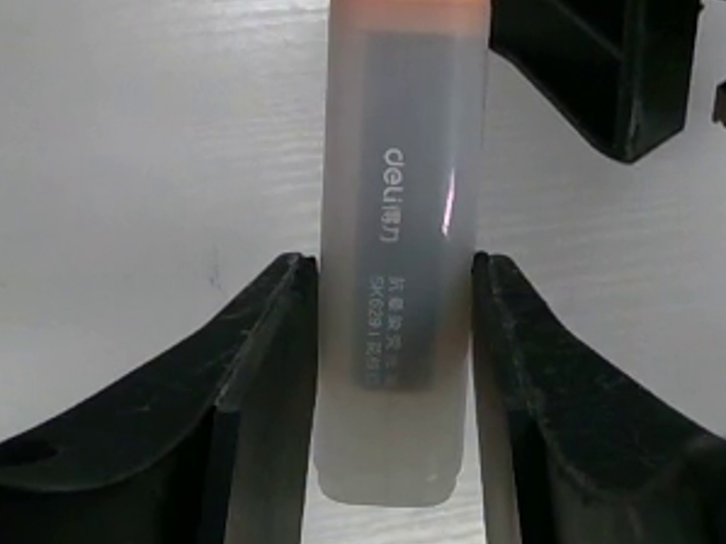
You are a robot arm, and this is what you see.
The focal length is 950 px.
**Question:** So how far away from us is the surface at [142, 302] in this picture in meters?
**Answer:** About 0.247 meters

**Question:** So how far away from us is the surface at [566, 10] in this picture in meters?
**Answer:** About 0.206 meters

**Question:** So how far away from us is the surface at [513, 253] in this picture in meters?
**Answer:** About 0.268 meters

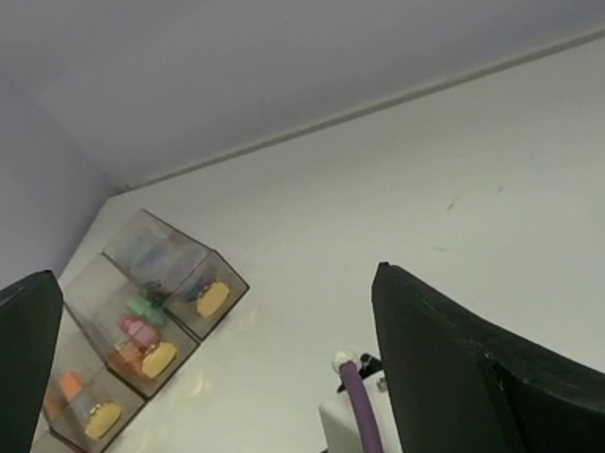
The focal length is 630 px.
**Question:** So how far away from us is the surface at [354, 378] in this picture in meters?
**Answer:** About 0.270 meters

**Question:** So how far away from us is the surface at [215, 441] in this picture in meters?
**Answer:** About 0.550 meters

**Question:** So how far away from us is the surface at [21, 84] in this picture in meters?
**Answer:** About 0.969 meters

